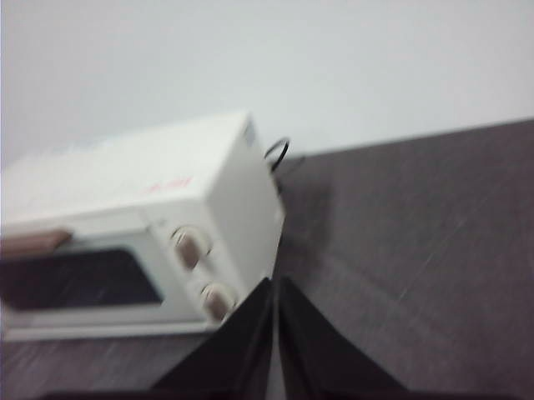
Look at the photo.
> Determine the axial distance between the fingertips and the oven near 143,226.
202 millimeters.
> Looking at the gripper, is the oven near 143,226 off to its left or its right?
Left.
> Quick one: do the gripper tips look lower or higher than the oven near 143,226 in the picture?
Lower.
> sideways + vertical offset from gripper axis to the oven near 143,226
117 millimeters to the left, 73 millimeters down.
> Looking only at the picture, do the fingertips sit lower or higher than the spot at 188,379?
Higher.
